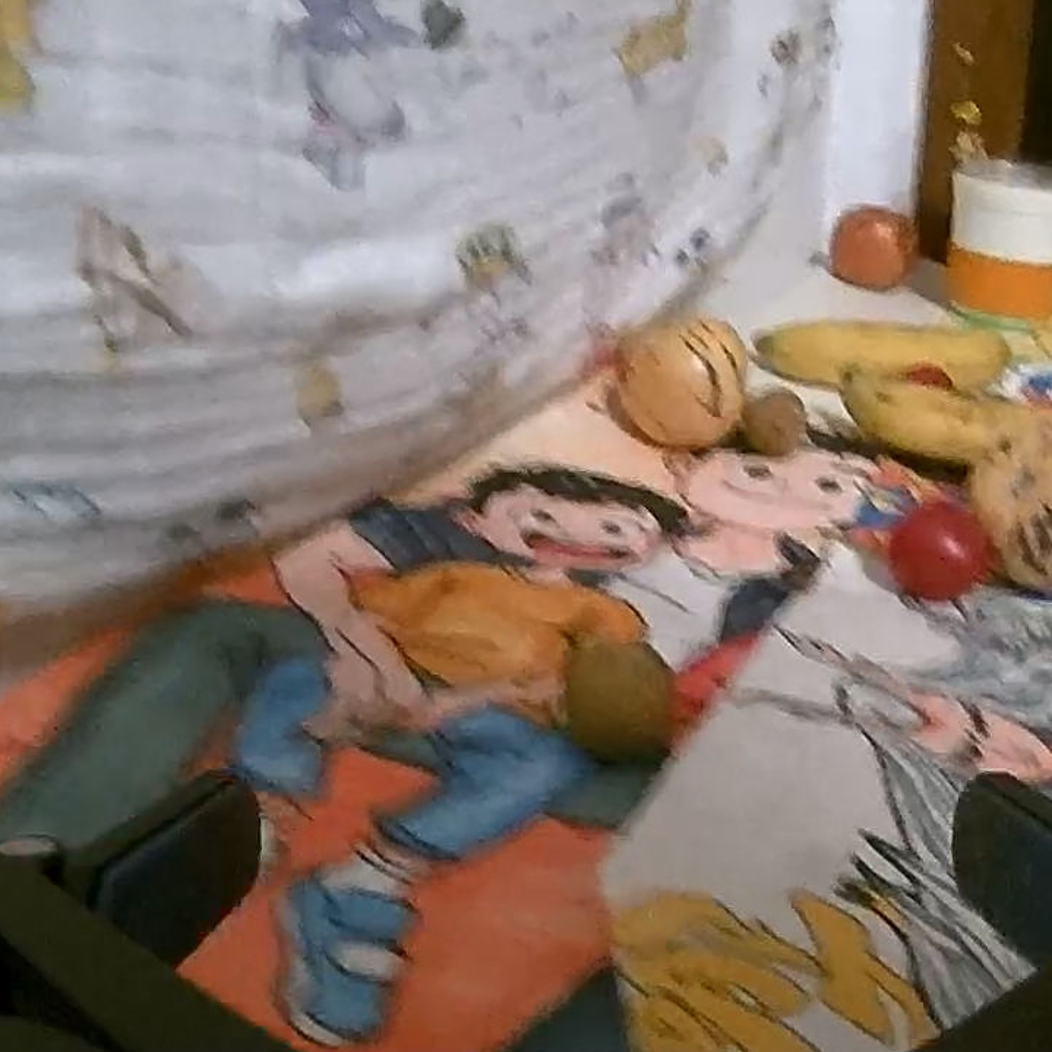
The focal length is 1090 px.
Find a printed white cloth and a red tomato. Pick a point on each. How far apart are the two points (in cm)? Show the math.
Printed white cloth: pixel (79, 35), depth ~ 18.5 cm
Red tomato: pixel (941, 550), depth ~ 32.2 cm
Gap across the image ~ 23.5 cm
Depth gap = 32.2 - 18.5 = 13.7 cm
Distance = sqrt(gap across the image**2 + depth gap**2) = sqrt(23.5**2 + 13.7**2) = 27.2 cm
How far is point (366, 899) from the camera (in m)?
0.196
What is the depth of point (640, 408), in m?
0.430
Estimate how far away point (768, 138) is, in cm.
54.7
